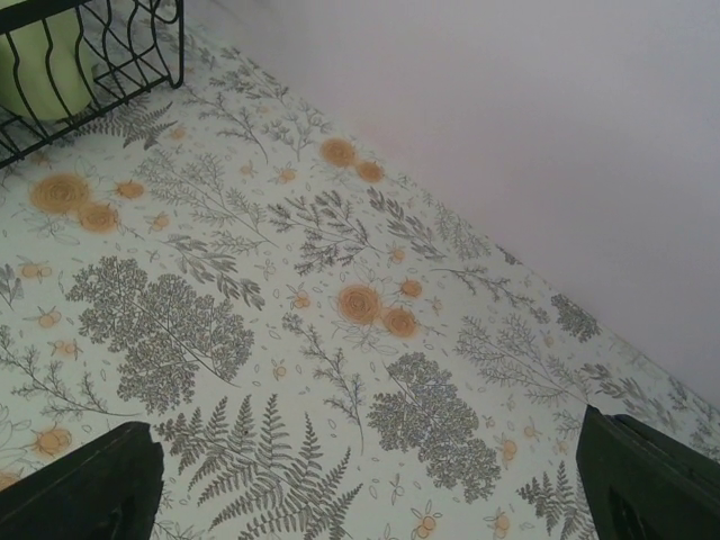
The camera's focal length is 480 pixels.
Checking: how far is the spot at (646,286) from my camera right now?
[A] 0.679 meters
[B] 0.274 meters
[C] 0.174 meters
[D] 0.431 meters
D
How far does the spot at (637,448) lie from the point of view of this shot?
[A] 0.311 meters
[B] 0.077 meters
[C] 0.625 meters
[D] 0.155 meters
B
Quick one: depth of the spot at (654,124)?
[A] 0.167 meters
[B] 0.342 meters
B
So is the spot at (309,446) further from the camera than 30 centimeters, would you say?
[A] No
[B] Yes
B
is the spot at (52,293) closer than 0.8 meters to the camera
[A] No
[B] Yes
B
